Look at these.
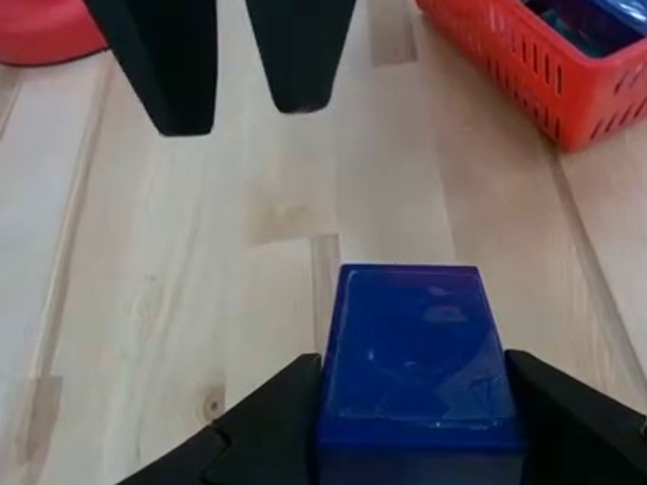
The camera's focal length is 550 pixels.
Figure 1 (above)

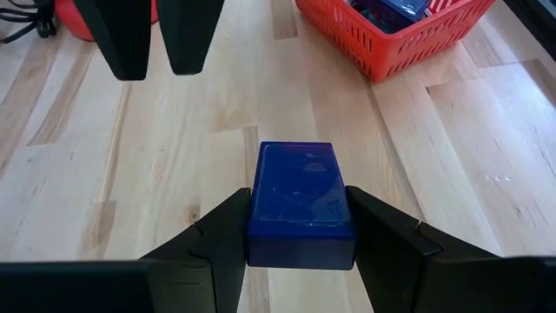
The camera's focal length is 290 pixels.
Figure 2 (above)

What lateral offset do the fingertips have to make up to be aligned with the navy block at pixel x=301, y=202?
0.1 in left

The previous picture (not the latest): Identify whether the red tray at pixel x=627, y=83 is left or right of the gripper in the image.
right

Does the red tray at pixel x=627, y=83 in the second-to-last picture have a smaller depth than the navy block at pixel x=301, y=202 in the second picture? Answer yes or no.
no

